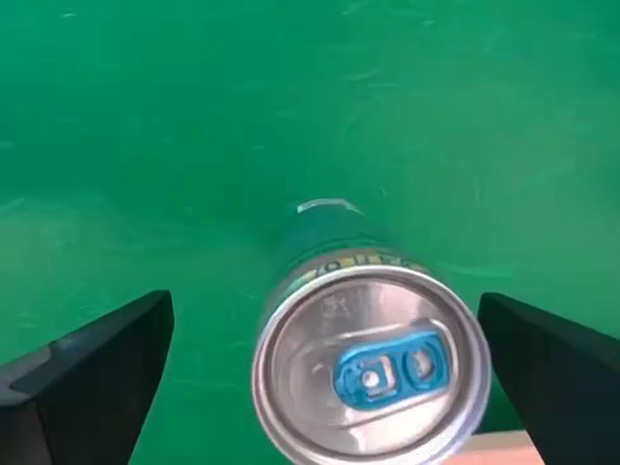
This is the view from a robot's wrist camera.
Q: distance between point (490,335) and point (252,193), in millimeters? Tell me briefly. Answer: Looks like 137 mm.
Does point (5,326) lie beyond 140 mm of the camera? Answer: yep
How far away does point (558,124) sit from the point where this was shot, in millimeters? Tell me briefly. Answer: About 211 mm from the camera.
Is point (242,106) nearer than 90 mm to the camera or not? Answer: nope
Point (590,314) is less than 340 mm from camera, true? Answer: yep
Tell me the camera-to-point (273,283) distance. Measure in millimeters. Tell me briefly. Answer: 218 mm, roughly.
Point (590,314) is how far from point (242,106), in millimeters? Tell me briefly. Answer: Approximately 212 mm.
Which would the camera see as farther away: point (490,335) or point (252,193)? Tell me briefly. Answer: The farther one is point (252,193).
